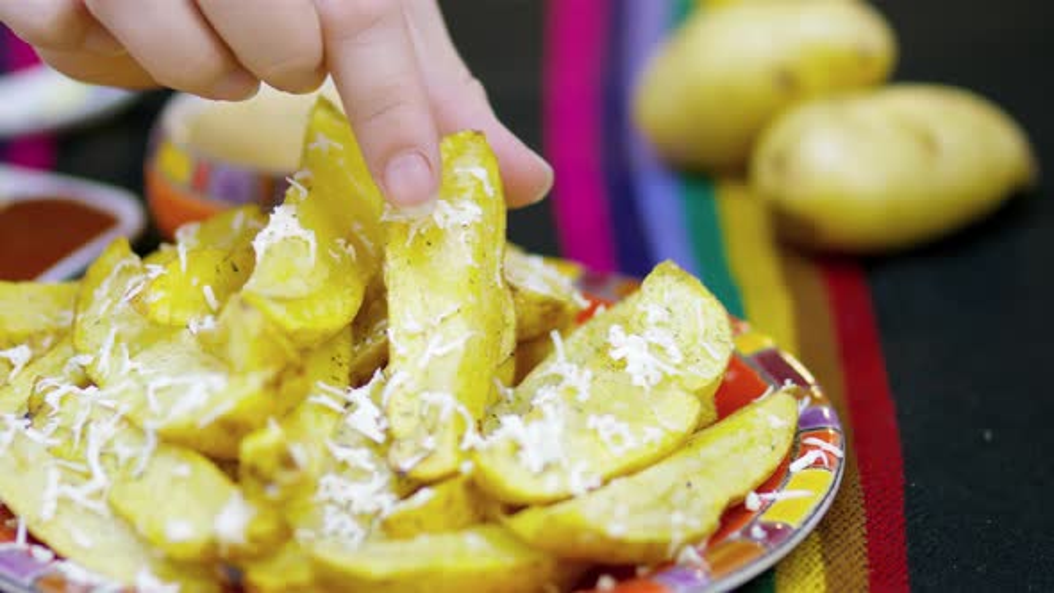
Q1. I'd like the real length of the whole unpeeled potato @ (890,167), please. (Unit: cm) A rough figure will do.
A1. 9 cm

Q2. For this image, determine the depth of the whole unpeeled potato @ (890,167). (Unit: cm) A rough figure will do.
A2. 60 cm

Q3. How wide must the gripper open to fit around the whole unpeeled potato @ (890,167)? (Unit: cm) A rough figure will do.
A3. 5 cm

